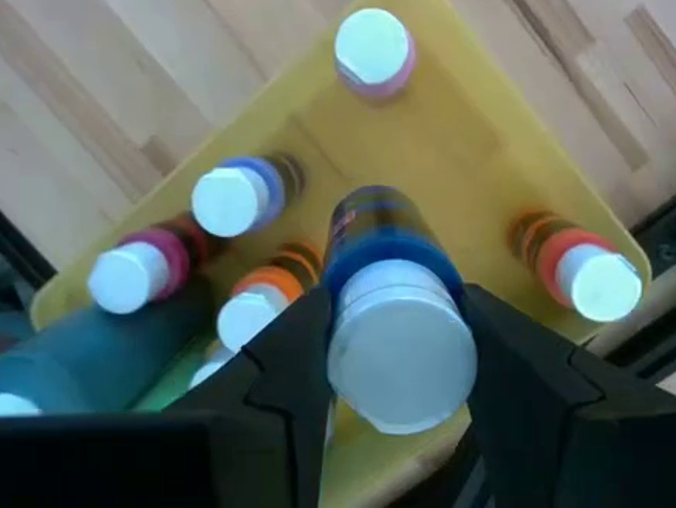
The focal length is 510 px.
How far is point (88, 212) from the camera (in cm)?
31.2
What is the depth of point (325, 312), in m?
0.091
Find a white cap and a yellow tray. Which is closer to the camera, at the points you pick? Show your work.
White cap: pixel (597, 278), depth: about 19.4 cm
Yellow tray: pixel (454, 143), depth: about 28.6 cm
Compare the depths: 19.4 < 28.6
Answer: white cap
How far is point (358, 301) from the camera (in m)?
0.094
